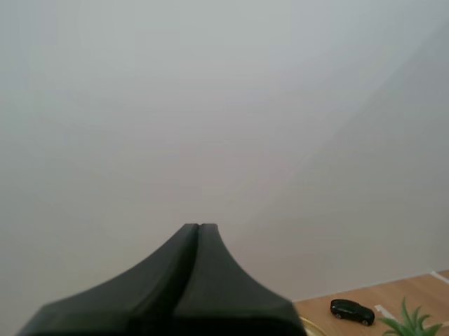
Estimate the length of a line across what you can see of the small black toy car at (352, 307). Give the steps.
Real size ≈ 2.9 cm
Opposite edges: (350, 319), (354, 301)
Size in pixels = √((354 - 350)² + (319 - 301)²) = 18 px
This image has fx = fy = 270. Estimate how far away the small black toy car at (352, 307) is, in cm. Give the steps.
Depth = focal length · real size / size in pixels = 270 · 2.9 / 18 = 43.5 cm
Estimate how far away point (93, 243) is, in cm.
47.1
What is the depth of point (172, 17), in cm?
45.2
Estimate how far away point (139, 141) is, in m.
0.463
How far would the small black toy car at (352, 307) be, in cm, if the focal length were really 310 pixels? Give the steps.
Depth = focal length · real size / size in pixels = 310 · 2.9 / 18 = 49.9 cm
